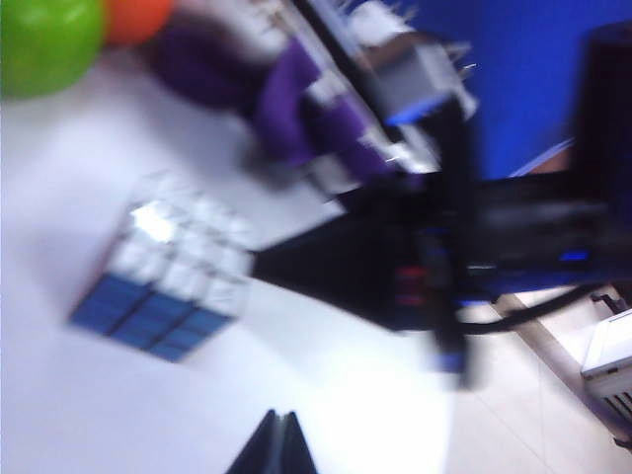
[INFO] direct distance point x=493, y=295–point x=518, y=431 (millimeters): 1844
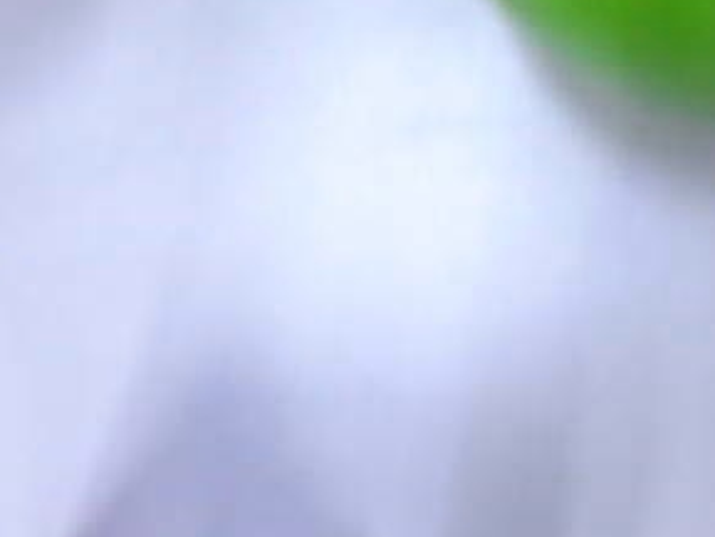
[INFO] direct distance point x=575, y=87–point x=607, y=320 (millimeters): 32
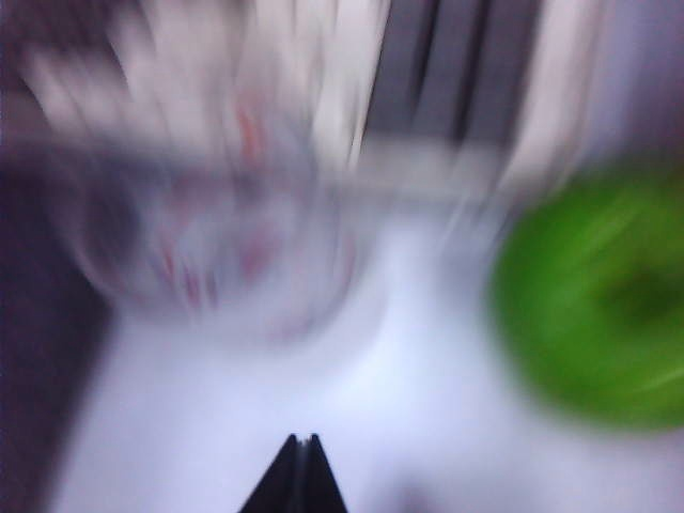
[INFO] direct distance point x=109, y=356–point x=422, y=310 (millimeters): 152
